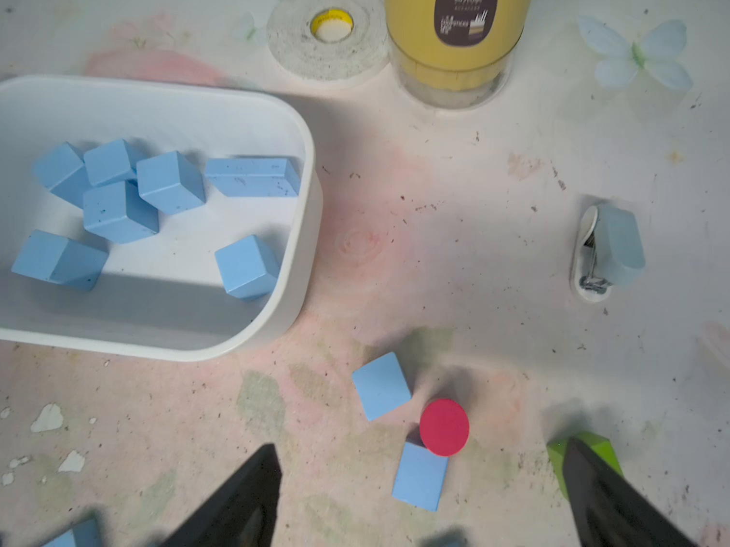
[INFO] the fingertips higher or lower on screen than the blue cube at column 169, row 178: lower
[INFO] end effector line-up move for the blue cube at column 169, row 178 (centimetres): 18 left, 4 up
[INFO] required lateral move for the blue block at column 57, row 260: left
